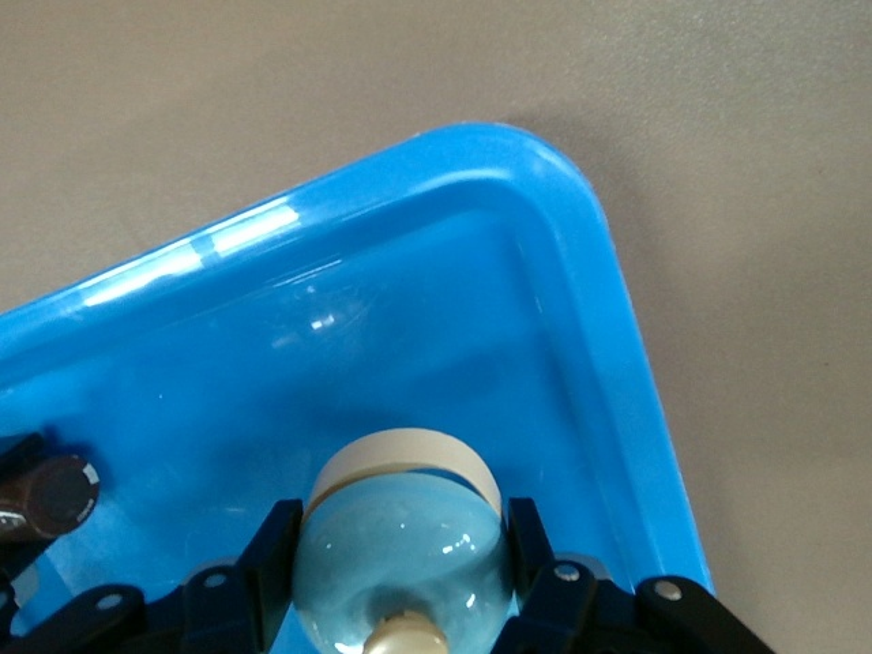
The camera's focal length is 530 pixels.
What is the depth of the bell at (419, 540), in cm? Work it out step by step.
True span ≈ 5.1 cm
Opposite edges: (299, 540), (506, 540)
Span in the image = 506 - 299 = 207 px
Depth = focal length * true span / span in the image = 530 * 5.1 / 207 = 13.1 cm
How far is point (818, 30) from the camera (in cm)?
14.3
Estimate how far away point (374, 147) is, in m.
0.170
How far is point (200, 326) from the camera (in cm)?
19.1
